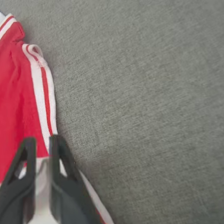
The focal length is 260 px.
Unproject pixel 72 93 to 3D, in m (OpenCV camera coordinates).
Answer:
(-0.026, -0.012, 0.177)

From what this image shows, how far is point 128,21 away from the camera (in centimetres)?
17.5

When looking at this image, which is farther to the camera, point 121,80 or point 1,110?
point 1,110

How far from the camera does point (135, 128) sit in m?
0.15

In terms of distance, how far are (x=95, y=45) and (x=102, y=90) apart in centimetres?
3.5

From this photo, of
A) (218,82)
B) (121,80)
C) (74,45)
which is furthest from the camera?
(74,45)

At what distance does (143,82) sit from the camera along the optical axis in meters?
0.16

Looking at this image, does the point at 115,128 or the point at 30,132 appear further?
the point at 30,132

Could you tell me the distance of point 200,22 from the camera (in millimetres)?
154

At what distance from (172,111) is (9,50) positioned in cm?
14.4

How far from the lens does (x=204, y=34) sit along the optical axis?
0.15 meters

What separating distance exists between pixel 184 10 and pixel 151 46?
2.6cm

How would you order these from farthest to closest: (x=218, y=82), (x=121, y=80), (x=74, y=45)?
(x=74, y=45) → (x=121, y=80) → (x=218, y=82)

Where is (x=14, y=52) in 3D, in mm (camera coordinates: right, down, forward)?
(-79, -50, 205)

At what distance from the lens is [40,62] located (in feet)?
0.62

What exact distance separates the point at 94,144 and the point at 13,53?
4.29 inches

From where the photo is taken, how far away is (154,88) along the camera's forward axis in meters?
0.15

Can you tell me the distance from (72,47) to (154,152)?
0.308 feet

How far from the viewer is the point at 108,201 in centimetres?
14.6

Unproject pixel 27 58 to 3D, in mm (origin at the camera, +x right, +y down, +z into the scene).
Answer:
(-64, -41, 195)

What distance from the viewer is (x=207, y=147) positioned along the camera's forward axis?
13.6cm
